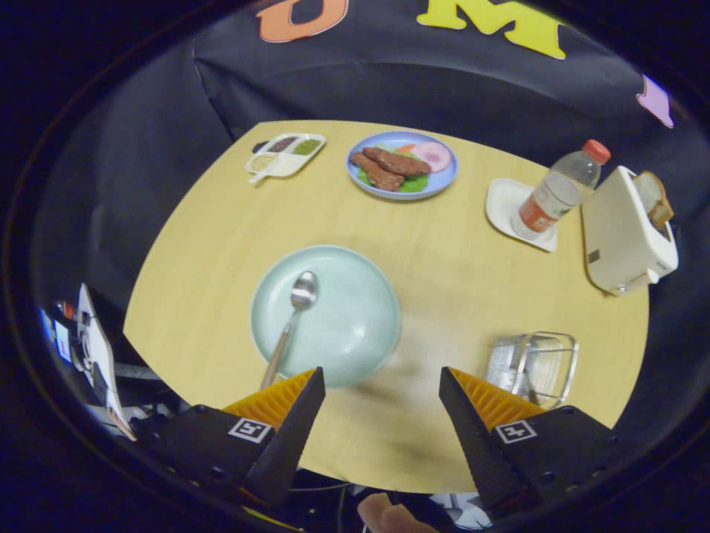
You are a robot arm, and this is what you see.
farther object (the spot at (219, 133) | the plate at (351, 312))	spot at (219, 133)
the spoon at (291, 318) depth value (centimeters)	30.7
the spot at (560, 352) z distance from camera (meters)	0.230
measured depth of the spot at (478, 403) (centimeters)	8.3
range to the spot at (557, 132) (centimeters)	32.7
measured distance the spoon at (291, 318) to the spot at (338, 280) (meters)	0.089
